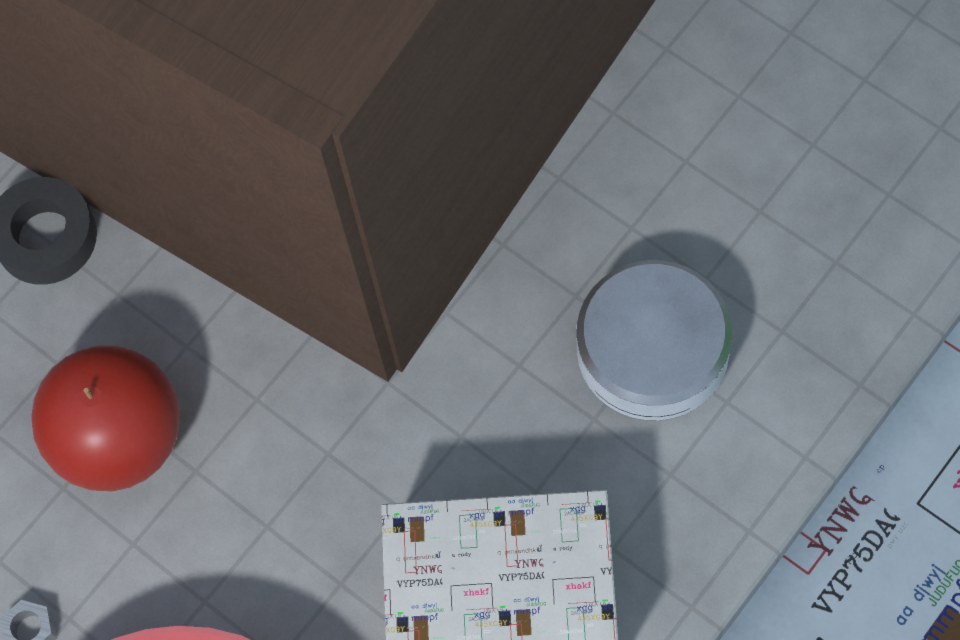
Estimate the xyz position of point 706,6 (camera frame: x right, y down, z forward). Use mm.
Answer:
(136, -188, 1224)

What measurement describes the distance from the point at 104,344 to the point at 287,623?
197 millimetres

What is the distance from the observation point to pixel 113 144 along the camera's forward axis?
105.4 cm

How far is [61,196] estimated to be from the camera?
118.1cm

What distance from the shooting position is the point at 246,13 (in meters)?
0.894

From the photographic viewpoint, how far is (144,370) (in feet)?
3.593

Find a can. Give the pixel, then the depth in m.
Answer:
(653,340), 1.113 m

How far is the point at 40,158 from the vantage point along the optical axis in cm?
117.1

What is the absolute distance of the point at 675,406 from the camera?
111.0cm

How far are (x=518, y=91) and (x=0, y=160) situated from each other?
33.7 cm

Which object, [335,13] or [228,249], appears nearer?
[335,13]

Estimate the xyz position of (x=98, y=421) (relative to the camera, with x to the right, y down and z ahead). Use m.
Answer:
(-0.201, 0.053, 1.075)

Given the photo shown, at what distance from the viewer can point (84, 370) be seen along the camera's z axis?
108.6 cm

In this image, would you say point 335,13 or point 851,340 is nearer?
point 335,13

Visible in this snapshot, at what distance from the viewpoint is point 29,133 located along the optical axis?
1.136 meters

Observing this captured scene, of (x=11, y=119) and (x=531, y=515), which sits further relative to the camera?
(x=11, y=119)

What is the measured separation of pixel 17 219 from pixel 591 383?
348 mm

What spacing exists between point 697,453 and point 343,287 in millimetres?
228
